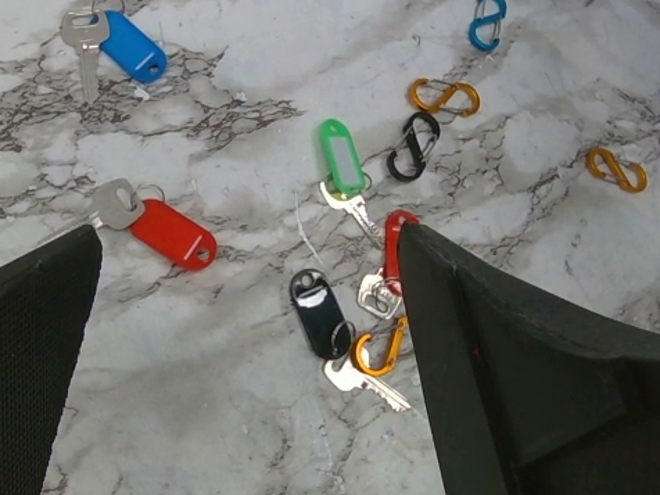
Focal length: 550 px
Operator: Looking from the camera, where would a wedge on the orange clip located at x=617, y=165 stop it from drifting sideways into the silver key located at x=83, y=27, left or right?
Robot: left
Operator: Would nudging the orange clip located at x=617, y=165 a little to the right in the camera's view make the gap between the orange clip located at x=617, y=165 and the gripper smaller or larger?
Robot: larger
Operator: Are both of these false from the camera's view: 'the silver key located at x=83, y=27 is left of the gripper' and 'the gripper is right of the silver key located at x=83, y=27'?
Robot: no
